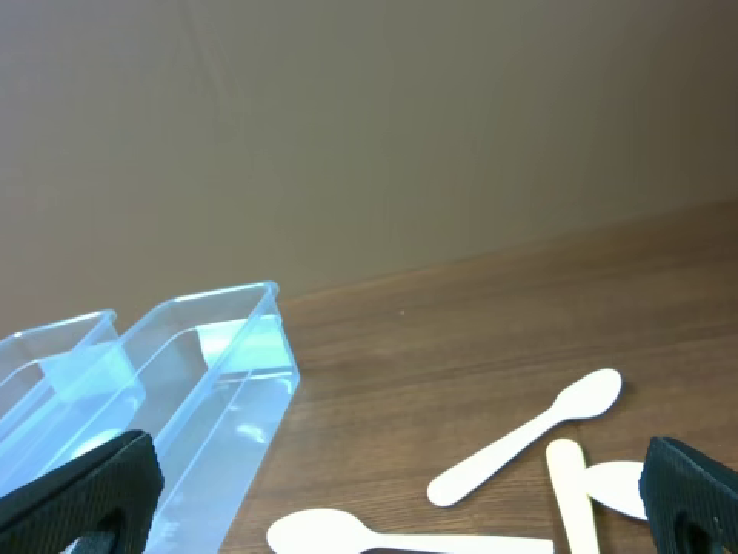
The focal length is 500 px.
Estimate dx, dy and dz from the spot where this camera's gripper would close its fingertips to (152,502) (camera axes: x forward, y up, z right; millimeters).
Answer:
(1, -8, -46)

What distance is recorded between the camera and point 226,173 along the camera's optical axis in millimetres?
611

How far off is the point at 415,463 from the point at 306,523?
0.082 meters

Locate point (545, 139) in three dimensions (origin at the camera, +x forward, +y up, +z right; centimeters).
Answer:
(55.7, 15.7, 20.2)

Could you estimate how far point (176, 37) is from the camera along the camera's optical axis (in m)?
0.550

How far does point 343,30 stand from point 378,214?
208mm

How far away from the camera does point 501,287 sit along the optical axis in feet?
1.747

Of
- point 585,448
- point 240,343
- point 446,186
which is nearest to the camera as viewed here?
point 585,448

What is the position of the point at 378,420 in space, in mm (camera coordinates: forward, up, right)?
(397, -114, 9)

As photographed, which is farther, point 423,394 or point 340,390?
point 340,390

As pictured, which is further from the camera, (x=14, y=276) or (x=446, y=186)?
(x=14, y=276)

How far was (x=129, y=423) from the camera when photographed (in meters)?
0.431

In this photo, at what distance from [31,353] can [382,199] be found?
40.9 centimetres

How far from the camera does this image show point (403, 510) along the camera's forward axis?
0.312 meters

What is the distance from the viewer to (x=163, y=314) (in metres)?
0.476

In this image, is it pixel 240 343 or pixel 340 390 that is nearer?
pixel 240 343

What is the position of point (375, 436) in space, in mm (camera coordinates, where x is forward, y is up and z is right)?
(381, -122, 6)

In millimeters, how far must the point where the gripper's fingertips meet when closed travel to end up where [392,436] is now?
294

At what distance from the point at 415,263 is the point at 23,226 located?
509mm

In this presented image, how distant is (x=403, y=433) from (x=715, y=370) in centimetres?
22.9

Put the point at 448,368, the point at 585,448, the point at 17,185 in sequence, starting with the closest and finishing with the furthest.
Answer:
the point at 585,448, the point at 448,368, the point at 17,185

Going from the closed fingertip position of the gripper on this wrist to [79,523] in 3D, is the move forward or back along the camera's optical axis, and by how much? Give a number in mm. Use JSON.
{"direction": "back", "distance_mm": 20}

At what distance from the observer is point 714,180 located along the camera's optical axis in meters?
0.558

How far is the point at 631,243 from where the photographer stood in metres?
0.534

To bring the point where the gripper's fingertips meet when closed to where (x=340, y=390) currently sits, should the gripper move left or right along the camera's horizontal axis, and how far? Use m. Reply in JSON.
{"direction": "left", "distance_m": 0.030}

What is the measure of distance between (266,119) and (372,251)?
0.201 meters

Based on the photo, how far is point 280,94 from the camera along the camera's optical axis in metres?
0.565
